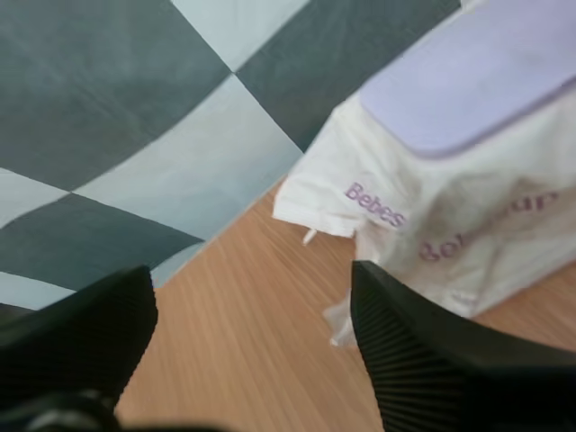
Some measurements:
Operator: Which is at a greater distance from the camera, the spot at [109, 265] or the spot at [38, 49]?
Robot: spot at [109, 265]
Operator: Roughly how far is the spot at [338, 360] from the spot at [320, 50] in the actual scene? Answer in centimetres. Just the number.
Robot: 19.7
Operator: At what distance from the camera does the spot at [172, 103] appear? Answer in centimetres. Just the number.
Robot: 22.1
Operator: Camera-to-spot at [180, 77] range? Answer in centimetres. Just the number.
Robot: 21.5
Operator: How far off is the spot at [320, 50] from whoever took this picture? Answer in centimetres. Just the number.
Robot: 23.9
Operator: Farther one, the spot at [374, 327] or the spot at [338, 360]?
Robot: spot at [338, 360]
